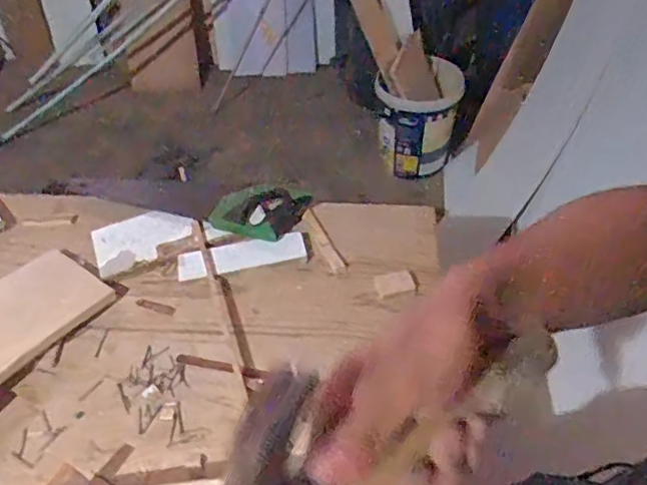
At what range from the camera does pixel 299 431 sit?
252 mm

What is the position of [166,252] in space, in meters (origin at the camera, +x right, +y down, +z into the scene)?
(-0.261, 0.016, 0.935)

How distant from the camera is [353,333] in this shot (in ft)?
2.71

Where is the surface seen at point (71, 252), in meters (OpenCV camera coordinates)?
(-0.438, 0.017, 0.976)

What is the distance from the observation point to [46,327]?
81.2 cm

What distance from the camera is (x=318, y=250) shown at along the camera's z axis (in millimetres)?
947

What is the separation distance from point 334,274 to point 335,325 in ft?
0.36

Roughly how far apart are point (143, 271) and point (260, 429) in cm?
72.0

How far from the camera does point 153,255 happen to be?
0.93 metres

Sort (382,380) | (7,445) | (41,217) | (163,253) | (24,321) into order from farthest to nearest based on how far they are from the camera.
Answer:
(41,217), (163,253), (24,321), (7,445), (382,380)

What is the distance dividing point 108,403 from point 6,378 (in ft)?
0.49

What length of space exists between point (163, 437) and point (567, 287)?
546 millimetres

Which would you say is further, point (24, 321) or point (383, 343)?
point (24, 321)

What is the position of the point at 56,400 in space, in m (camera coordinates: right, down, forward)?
(-0.373, 0.220, 0.784)

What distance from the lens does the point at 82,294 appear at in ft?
2.82

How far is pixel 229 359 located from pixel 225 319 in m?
0.07

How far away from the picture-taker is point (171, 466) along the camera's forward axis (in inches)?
28.00

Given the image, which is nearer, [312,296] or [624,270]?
[624,270]

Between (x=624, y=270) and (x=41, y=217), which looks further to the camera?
(x=41, y=217)

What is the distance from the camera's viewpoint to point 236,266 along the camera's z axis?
0.93 m

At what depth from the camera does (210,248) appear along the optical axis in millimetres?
938

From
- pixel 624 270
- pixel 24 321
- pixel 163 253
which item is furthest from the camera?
pixel 163 253

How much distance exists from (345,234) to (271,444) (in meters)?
0.74
